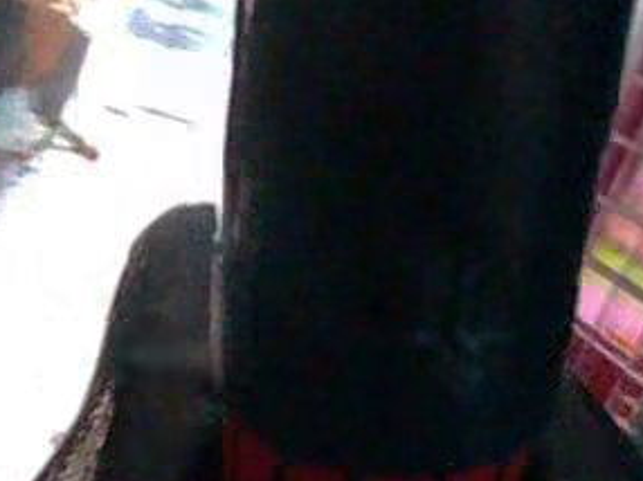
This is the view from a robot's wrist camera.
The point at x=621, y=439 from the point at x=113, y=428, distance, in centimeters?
Straight line: 3.9 centimeters.
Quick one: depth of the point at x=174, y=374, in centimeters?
6.7 centimeters, roughly.
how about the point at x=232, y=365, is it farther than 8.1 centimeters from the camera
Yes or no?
No
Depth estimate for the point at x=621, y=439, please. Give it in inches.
About 2.9 inches from the camera.
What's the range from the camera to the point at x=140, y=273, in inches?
Roughly 3.3 inches from the viewpoint.
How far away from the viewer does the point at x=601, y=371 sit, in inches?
Depth: 30.2 inches.
